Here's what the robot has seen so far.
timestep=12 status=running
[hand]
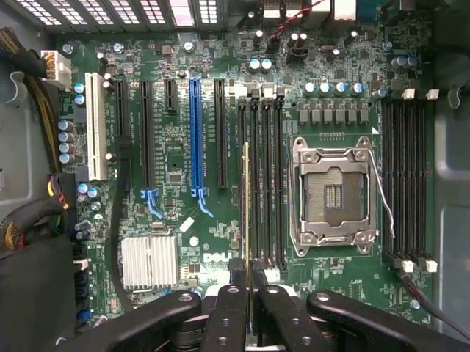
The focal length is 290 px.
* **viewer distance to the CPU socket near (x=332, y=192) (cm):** 24.8
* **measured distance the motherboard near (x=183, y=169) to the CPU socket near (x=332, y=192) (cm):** 12.8
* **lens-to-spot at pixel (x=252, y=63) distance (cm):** 23.7
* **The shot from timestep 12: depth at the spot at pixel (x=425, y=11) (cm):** 24.9
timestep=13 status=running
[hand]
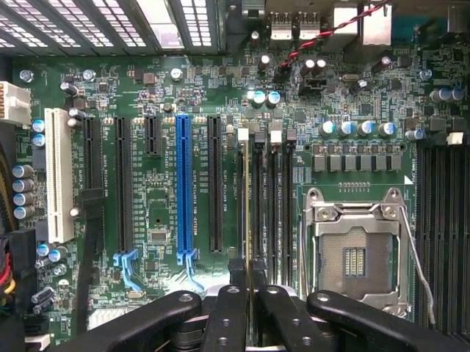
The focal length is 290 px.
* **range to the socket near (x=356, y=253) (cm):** 19.8
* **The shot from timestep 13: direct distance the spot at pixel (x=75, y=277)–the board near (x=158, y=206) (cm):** 7.7
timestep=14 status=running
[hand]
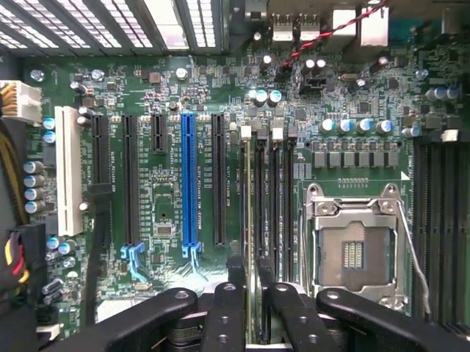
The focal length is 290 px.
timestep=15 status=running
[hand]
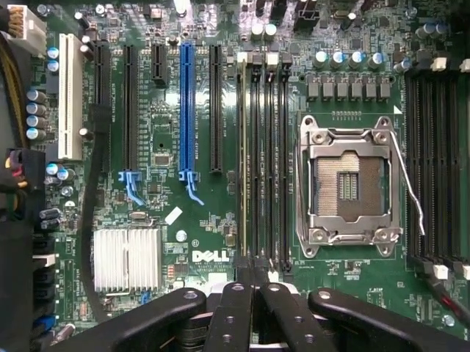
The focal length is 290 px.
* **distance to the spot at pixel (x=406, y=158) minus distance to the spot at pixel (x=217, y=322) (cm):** 12.6
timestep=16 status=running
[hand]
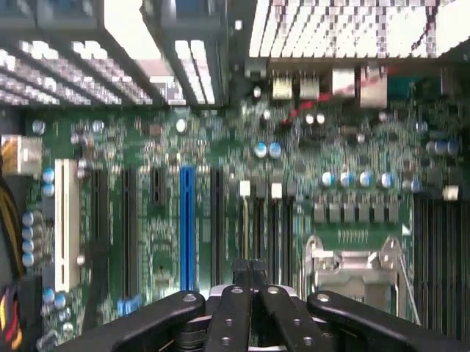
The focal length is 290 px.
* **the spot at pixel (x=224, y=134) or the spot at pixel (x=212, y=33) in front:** spot at pixel (x=212, y=33)
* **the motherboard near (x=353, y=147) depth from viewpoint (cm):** 20.4
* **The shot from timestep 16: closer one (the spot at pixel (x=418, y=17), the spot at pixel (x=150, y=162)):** spot at pixel (x=418, y=17)
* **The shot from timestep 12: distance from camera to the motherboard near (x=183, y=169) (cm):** 24.6
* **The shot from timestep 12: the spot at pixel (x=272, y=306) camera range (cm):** 9.6
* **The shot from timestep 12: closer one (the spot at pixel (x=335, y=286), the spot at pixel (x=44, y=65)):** spot at pixel (x=44, y=65)
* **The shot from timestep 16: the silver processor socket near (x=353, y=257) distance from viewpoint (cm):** 20.1
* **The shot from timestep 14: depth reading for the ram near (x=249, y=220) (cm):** 20.3
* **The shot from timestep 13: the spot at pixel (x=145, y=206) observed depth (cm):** 19.7
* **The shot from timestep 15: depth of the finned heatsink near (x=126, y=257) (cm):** 20.0
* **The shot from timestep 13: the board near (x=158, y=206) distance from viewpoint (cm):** 19.7
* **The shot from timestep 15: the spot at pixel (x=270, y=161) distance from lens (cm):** 20.8
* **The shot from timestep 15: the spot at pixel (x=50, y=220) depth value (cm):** 20.0
